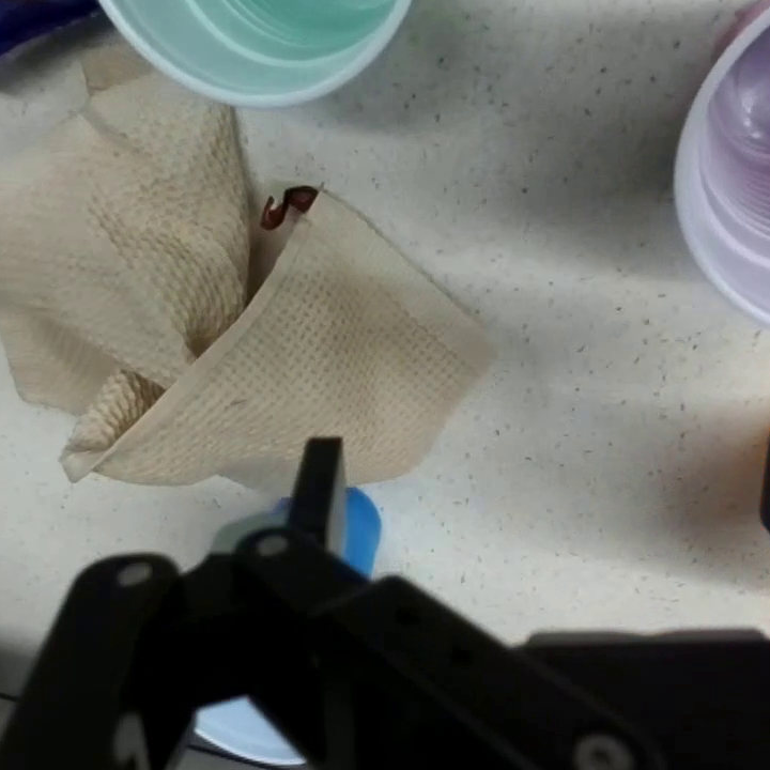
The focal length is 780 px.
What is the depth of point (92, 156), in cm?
31.9
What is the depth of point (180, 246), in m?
0.31
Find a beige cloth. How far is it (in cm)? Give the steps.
Pixel: (98, 239)
Endpoints: (10, 160), (364, 483)
Span in the image = √((364 − 10)² + (483 − 160)²) = 479 px
Physical span ≈ 20.2 cm
Depth = focal length × physical span ÷ span in the image = 780 × 20.2 ÷ 479 = 32.9 cm
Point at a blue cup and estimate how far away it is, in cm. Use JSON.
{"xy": [256, 51], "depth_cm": 22.3}
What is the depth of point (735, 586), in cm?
39.4
